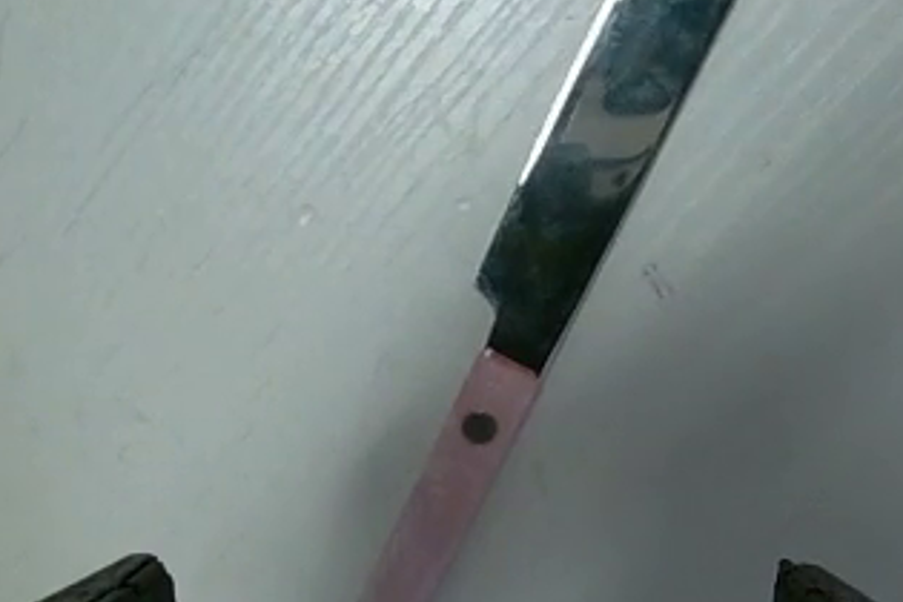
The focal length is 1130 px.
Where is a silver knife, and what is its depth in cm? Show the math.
Location: (649, 44)
Endpoints: (484, 269), (573, 314)
Span in the image = √((573 - 484)² + (314 - 269)²) = 100 px
Physical span ≈ 1.7 cm
Depth = focal length × physical span / span in the image = 1130 × 1.7 / 100 = 19.2 cm
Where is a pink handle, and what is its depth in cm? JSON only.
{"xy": [494, 402], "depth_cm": 19.6}
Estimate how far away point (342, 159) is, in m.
0.187
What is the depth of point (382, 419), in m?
0.202
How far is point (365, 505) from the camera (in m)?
0.208
